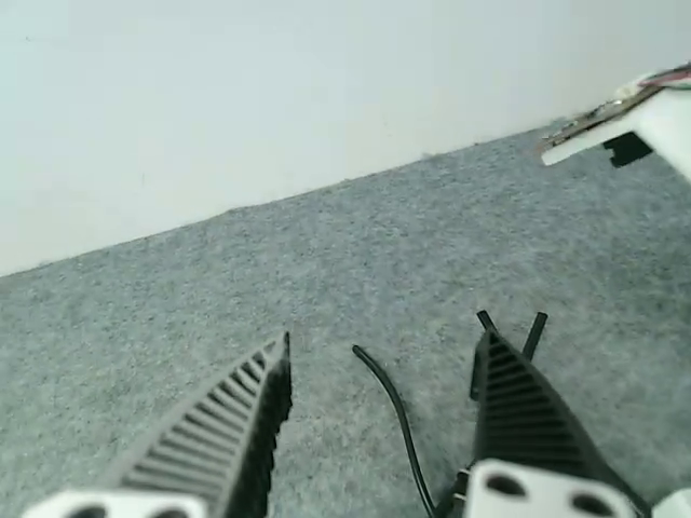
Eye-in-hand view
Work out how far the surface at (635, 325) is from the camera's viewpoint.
It's about 0.255 meters away.

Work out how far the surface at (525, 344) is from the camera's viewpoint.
It's about 0.259 meters away.

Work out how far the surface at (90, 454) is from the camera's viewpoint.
It's about 0.276 meters away.

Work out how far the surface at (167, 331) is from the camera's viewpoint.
It's about 0.344 meters away.

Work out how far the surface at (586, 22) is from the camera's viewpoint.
It's about 0.392 meters away.

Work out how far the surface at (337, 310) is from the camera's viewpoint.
It's about 0.319 meters away.

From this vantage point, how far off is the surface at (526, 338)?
Depth: 0.266 meters.

